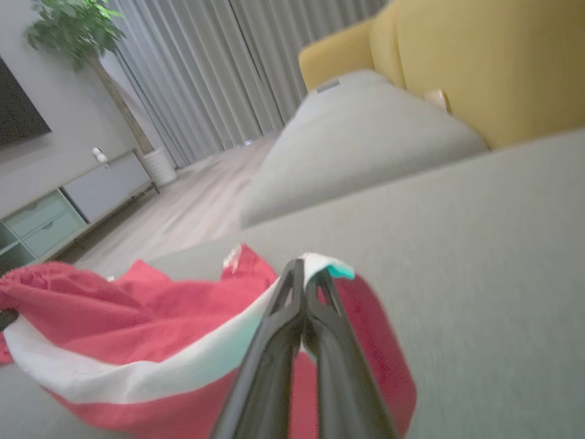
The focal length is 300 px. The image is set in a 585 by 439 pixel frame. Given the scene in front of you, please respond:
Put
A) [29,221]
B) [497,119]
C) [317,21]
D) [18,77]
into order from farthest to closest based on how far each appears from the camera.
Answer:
[317,21]
[18,77]
[29,221]
[497,119]

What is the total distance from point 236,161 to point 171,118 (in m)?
1.413

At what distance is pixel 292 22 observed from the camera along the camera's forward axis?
3.272 m

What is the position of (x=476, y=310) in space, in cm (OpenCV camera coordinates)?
(12.6, 6.2, 19.7)

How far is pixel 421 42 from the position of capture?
3.232 ft

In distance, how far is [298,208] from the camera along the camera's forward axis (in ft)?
2.165

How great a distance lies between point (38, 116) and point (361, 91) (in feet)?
8.446

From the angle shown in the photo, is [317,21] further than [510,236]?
Yes

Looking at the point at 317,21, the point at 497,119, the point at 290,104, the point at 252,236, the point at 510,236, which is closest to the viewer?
the point at 510,236

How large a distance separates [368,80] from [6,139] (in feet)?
8.156

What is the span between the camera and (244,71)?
3540 millimetres

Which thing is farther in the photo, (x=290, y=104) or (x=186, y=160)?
(x=186, y=160)

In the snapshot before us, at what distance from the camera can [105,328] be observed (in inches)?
8.11

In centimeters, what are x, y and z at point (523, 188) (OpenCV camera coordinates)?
(23.7, -3.2, 30.1)

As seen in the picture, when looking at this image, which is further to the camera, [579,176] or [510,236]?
[579,176]

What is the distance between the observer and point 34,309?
8.14 inches

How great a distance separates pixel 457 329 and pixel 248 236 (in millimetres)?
331

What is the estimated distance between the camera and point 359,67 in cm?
258.1

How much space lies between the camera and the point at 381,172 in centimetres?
61.5

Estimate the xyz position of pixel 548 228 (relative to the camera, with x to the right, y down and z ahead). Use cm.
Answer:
(21.1, 0.7, 23.7)

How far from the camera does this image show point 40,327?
8.06 inches

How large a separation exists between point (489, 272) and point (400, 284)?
0.217 feet

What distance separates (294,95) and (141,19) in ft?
5.981
